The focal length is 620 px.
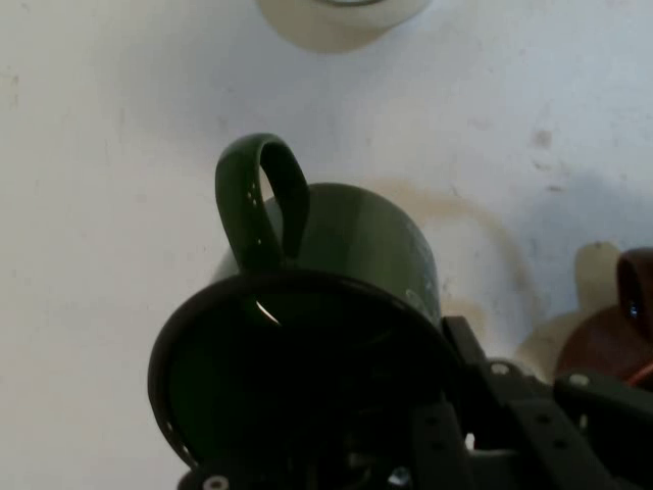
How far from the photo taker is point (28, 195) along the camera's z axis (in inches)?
14.97

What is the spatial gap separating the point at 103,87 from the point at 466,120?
207 millimetres

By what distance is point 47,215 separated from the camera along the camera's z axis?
380 mm

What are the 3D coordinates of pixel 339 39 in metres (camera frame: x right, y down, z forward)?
(0.006, -0.110, 0.333)

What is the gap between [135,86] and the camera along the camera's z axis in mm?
357

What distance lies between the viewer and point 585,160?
320 millimetres

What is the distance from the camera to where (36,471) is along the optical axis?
1.371 ft

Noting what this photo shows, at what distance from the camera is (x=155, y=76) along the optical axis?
35.4cm

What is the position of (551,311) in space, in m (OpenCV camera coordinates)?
(0.122, 0.037, 0.337)

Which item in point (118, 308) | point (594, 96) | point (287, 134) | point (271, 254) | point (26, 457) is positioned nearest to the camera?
point (271, 254)

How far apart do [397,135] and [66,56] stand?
0.197 m

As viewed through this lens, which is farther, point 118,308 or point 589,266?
point 118,308

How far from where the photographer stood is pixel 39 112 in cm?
36.9

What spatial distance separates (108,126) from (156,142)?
0.100 feet

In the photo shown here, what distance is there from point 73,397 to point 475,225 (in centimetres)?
27.5

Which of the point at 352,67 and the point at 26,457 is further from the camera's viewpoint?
the point at 26,457

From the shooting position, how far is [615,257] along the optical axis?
32.7 cm

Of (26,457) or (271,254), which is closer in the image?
(271,254)

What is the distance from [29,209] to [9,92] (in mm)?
70

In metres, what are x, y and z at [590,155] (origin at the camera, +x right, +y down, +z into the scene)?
(0.135, -0.046, 0.320)

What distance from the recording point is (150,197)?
367mm

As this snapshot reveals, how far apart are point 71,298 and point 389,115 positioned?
22.5cm

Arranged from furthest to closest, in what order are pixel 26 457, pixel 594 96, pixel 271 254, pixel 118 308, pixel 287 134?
pixel 26 457 → pixel 118 308 → pixel 287 134 → pixel 594 96 → pixel 271 254
